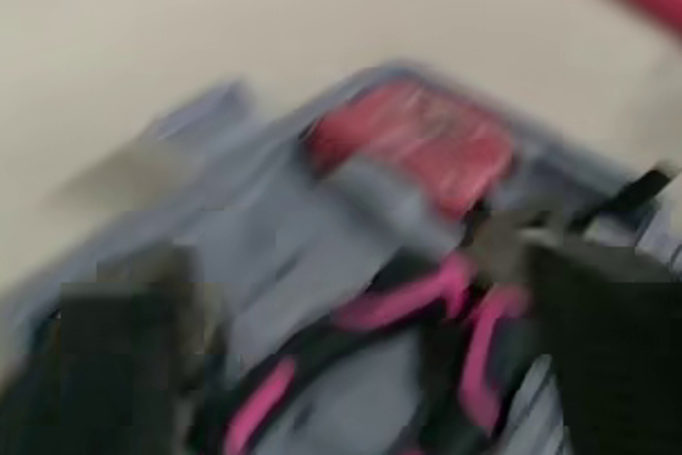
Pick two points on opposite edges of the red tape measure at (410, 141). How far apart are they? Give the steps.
Real size ≈ 6.1 cm
Edge pixels: (330, 112), (503, 176)
Size in the image = √((503 - 330)² + (176 - 112)²) = 184 px
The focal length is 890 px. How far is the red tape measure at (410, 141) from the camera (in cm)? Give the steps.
Distance = focal length × real size / size in the image = 890 × 6.1 / 184 = 29.5 cm
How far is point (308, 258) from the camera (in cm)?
24.9
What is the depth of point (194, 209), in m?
0.251
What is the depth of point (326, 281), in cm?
24.2
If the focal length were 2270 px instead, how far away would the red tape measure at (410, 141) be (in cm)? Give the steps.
Distance = focal length × real size / size in the image = 2270 × 6.1 / 184 = 75.3 cm
